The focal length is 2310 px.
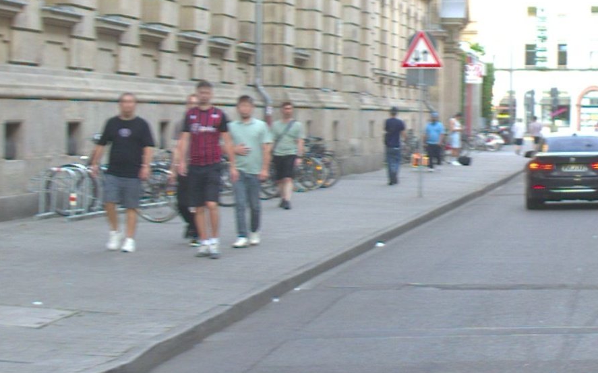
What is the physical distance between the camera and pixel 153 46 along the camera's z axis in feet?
127

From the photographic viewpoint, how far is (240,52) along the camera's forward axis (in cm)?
4697

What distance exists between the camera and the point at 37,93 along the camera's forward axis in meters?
30.0

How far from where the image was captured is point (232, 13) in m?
47.4

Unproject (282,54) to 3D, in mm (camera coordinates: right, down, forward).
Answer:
(-358, -2945, 51608)

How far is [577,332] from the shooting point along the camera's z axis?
676 inches

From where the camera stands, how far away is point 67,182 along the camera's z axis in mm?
30853

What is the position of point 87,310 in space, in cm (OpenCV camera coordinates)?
(-164, 95, 1787)

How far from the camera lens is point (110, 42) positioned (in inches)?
1387

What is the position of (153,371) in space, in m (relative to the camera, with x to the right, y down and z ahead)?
(-0.94, 1.18, 14.87)

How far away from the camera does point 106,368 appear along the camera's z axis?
46.4 feet

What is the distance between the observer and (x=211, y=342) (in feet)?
55.6
